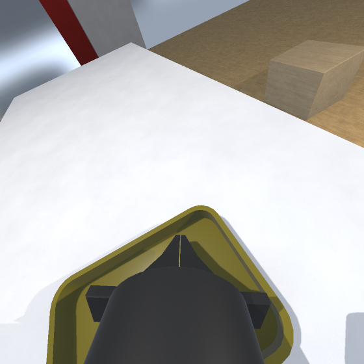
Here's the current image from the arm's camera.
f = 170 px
Along the camera's viewing axis, pixel column 247, row 64 is 206.3 centimeters out.
Along the camera's viewing axis, pixel column 151, row 233 is 14.4 centimeters out.
Along the camera's viewing axis, pixel column 127, row 58 is 58.1 centimeters out.
Along the camera's viewing axis, pixel column 244, row 55 is 225.2 centimeters out.
Along the camera's viewing axis, pixel column 90, row 201 is 21.5 centimeters out.
Along the camera's viewing axis, pixel column 114, row 224 is 18.4 centimeters out.
A string stretched from pixel column 151, row 233 to pixel column 12, row 195 would measure 27.8 centimeters.
From the lens, pixel column 12, row 195 is about 26.8 centimeters away.
